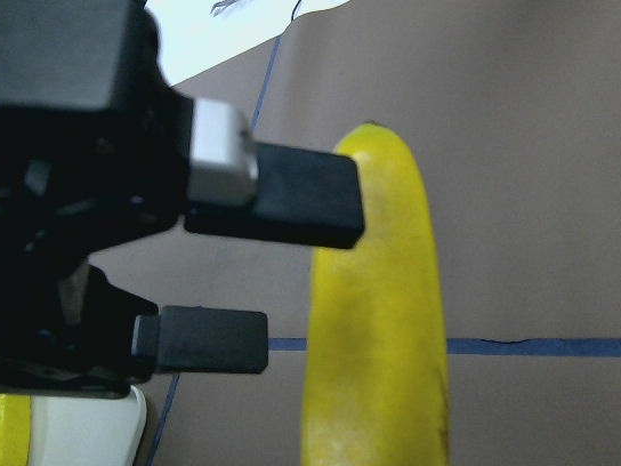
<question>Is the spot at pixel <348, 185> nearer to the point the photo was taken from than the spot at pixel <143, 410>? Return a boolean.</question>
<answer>True</answer>
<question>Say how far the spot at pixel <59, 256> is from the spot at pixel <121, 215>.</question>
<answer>Around 2.3 centimeters</answer>
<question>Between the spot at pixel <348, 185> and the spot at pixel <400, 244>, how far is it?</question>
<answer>Around 2.4 centimeters</answer>
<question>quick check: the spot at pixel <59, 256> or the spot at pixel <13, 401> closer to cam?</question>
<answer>The spot at pixel <59, 256></answer>
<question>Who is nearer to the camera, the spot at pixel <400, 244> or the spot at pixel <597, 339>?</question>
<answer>The spot at pixel <400, 244></answer>
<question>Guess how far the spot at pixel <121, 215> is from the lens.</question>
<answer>Around 10.5 centimeters</answer>
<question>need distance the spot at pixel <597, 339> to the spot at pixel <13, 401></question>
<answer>Around 60.3 centimeters</answer>
